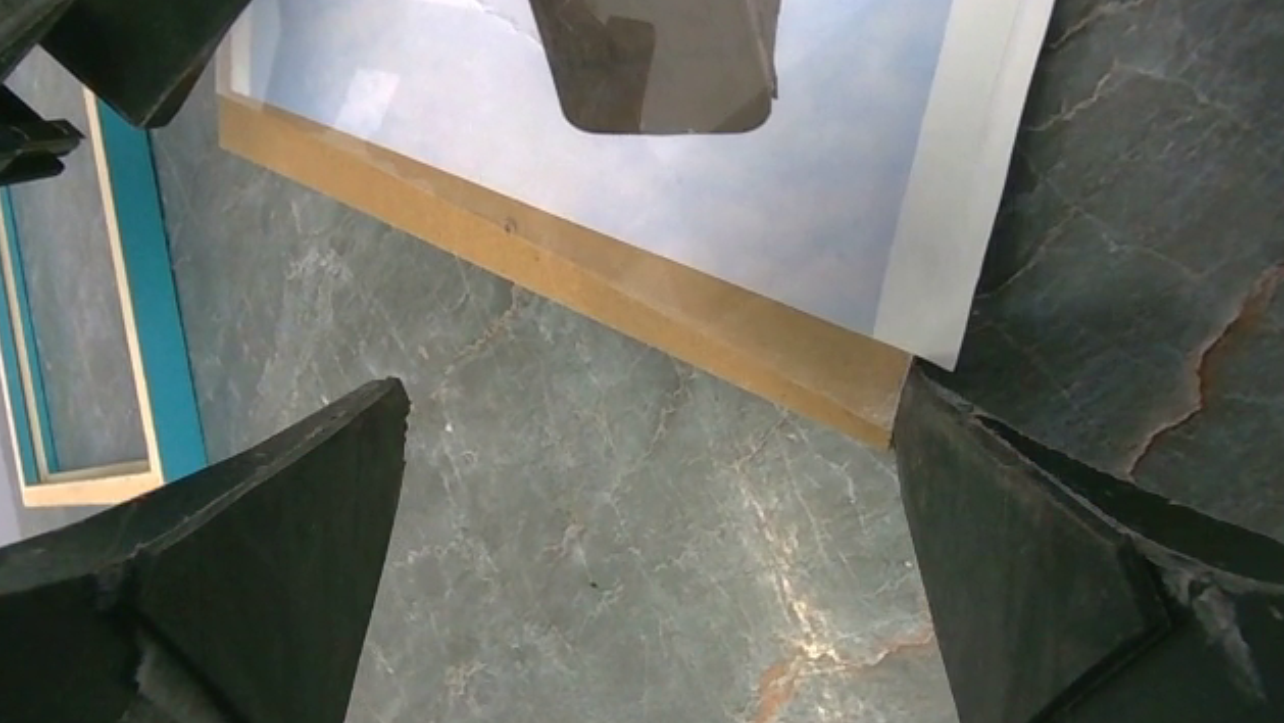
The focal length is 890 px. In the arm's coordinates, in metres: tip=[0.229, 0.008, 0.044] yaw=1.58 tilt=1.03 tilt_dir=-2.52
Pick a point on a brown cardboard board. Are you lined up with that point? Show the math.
Brown cardboard board: at (815, 366)
Where the gripper would land if lowered vertically: (764, 368)
Gap right in the picture ≈ 0.011 m
Gap up in the picture ≈ 0.002 m
Picture right, in the arm's axes = (cos(yaw), sin(yaw)) = (cos(1.58), sin(1.58)) = (-0.009, 1.000)
Picture up, in the arm's axes = (-sin(yaw), cos(yaw)) = (-1.000, -0.009)
Move = gap right × picture right + gap up × picture up = 0.011 × (-0.009, 1.000) + 0.002 × (-1.000, -0.009) = (-0.002, 0.011) m
Goal = tip + move = (0.229, 0.008) + (-0.002, 0.011) = (0.227, 0.019) m
Length of the move = √((-0.002)² + 0.011²) = 0.011 m
Lined up (within 0.02 m)? 0.011 < 0.02, so yes
